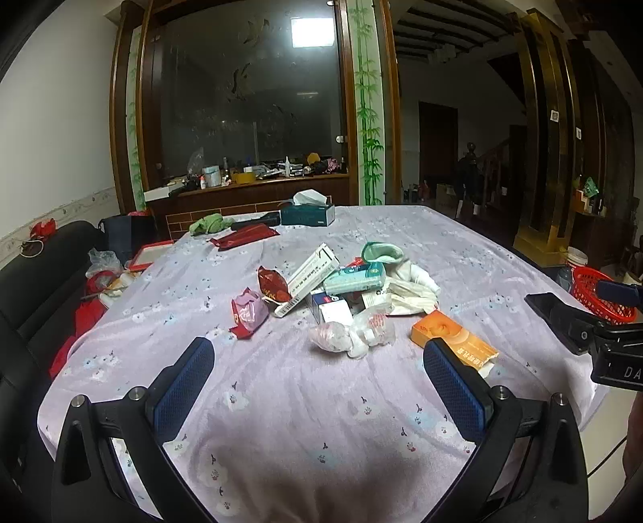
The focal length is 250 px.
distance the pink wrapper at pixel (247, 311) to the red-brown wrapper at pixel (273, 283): 5.0 centimetres
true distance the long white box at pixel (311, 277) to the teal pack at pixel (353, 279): 5.7 centimetres
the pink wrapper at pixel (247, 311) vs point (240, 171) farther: Point (240, 171)
